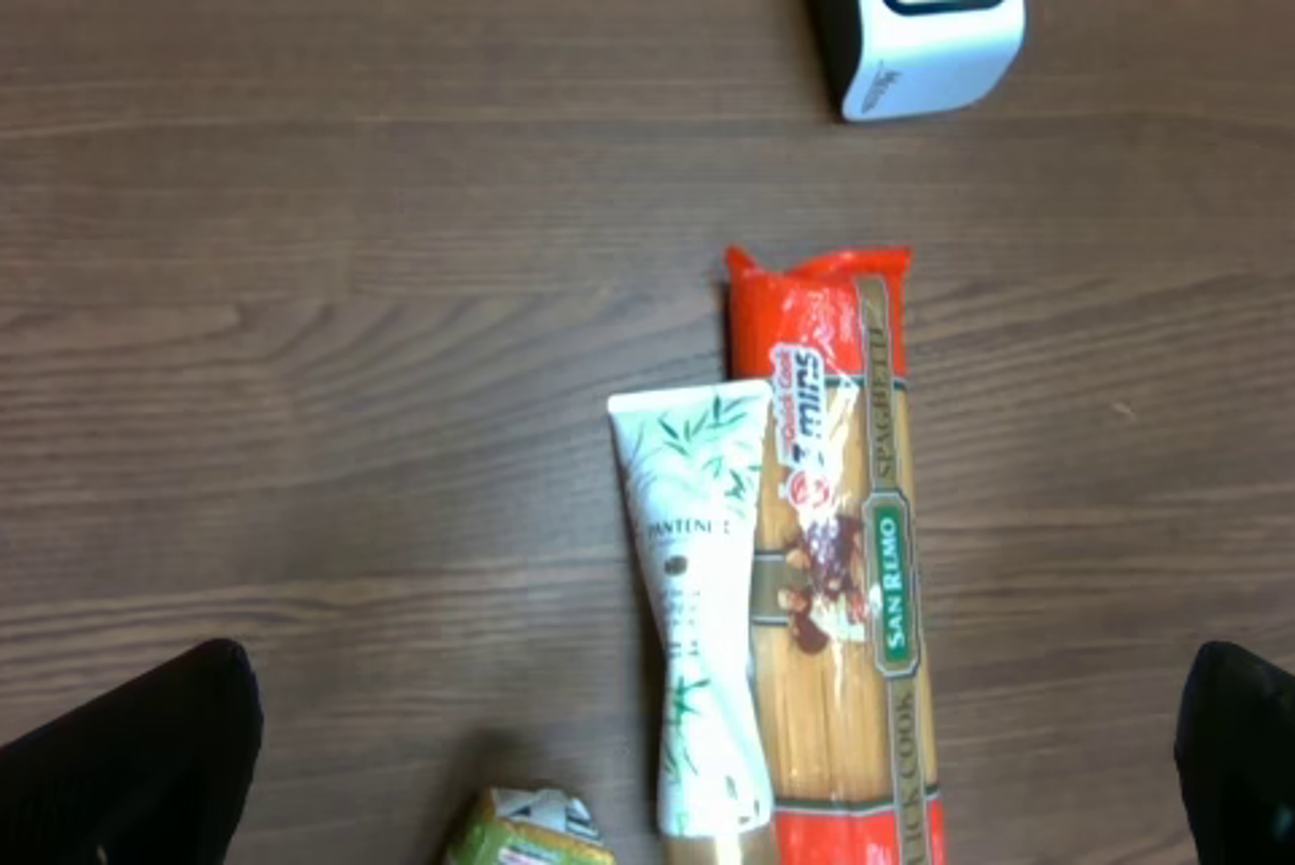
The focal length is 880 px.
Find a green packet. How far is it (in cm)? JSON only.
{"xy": [529, 825], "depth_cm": 33.4}
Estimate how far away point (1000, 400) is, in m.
0.457
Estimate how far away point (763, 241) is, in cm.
44.7
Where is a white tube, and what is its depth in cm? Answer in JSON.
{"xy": [690, 432], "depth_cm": 38.7}
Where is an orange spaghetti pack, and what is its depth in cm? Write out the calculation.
Location: (817, 313)
Edges: (755, 561), (914, 551)
Size in pixels = √((914 − 755)² + (561 − 551)²) = 159 px
Actual size ≈ 7.3 cm
Distance = focal length × actual size ÷ size in pixels = 880 × 7.3 ÷ 159 = 40.4 cm
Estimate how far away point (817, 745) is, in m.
0.371
